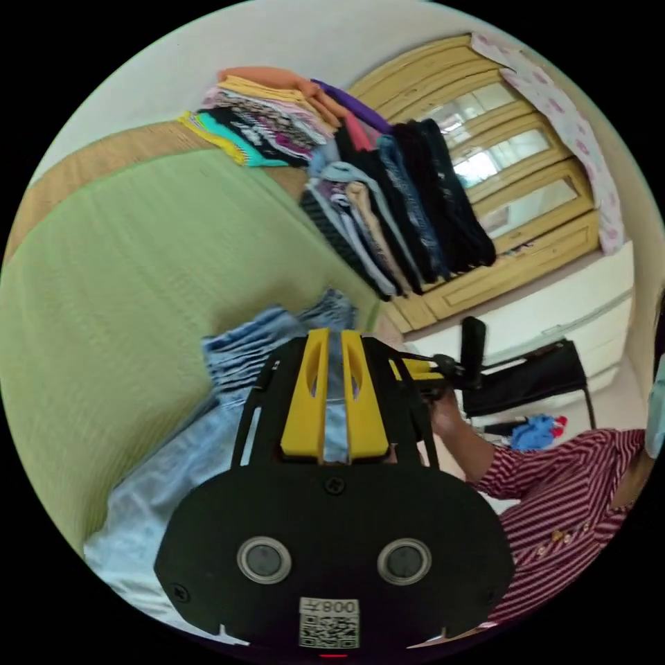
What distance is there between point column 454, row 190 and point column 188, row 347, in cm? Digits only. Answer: 59
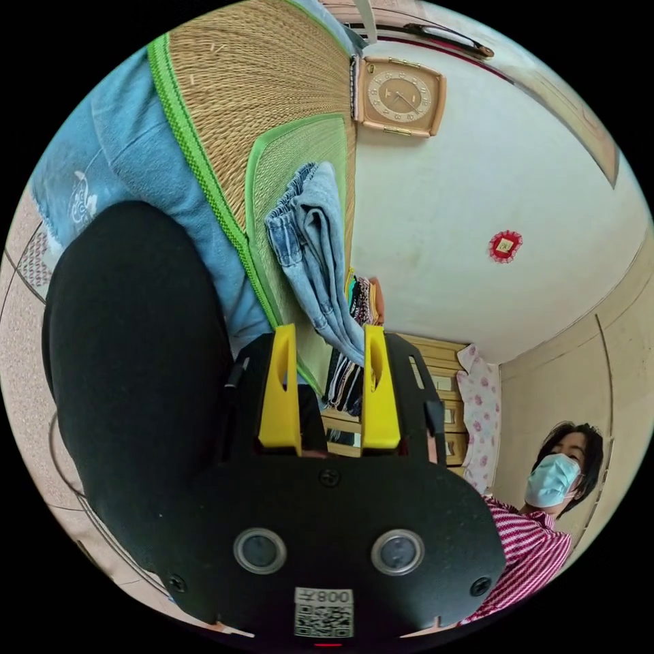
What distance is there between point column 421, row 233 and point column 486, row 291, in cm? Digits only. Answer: 78
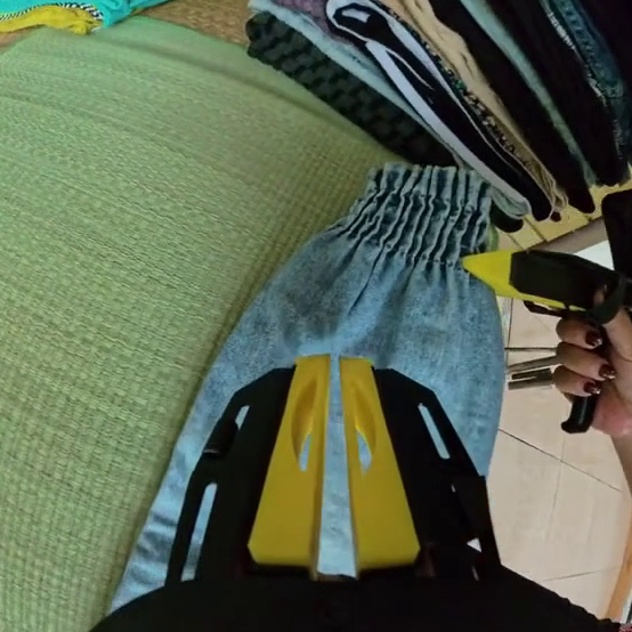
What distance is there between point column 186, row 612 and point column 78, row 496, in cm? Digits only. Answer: 19
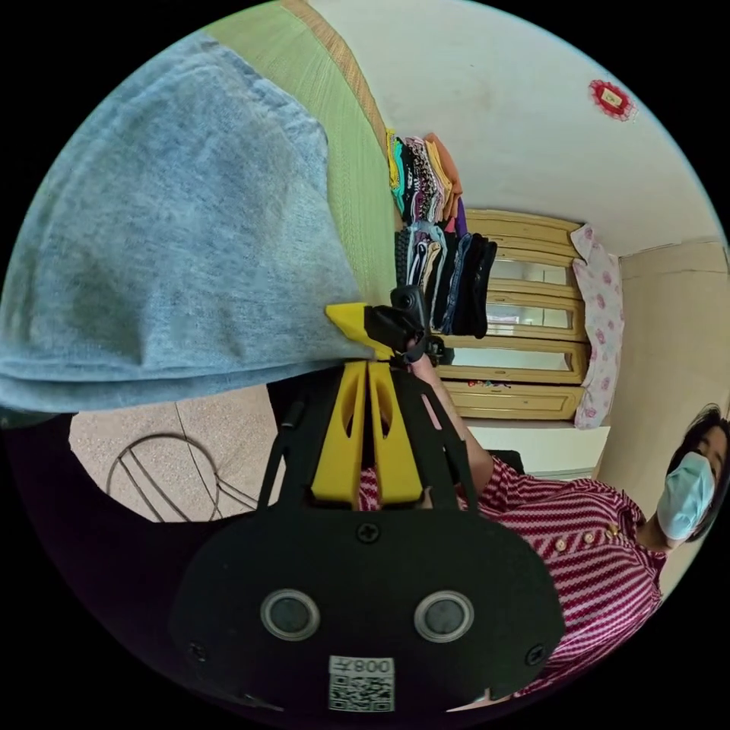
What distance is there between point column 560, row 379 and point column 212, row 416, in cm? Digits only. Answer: 236
